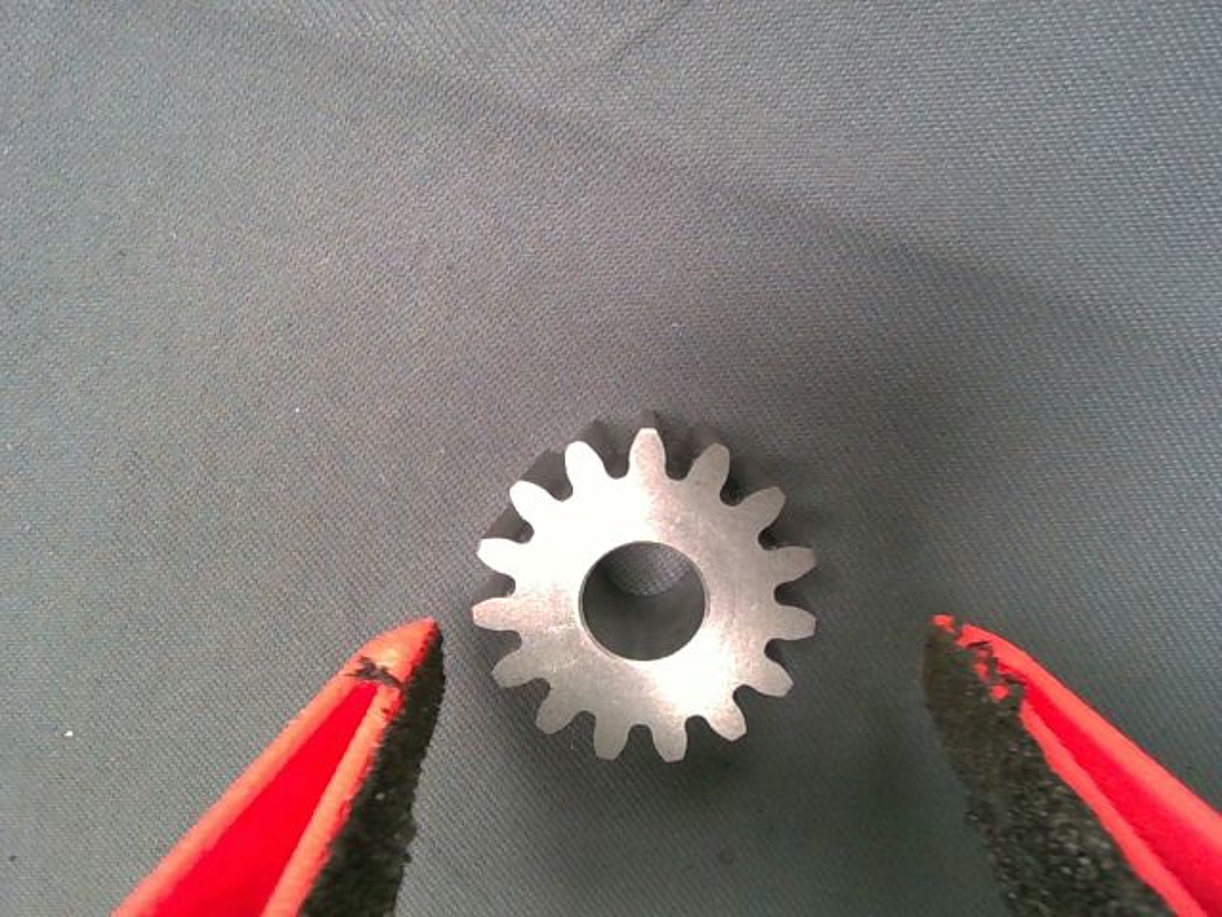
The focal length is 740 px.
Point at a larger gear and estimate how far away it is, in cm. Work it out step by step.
Pixel: (642, 507)
Endpoints: (641, 722), (650, 428)
Size in the image = sqrt((650 - 641)^2 + (722 - 428)^2) = 294 px
True size ≈ 4.0 cm
Depth = focal length * true size / size in the image = 740 * 4.0 / 294 = 10.1 cm
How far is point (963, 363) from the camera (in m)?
0.114
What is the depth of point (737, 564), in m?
0.096
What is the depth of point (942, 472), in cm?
11.5
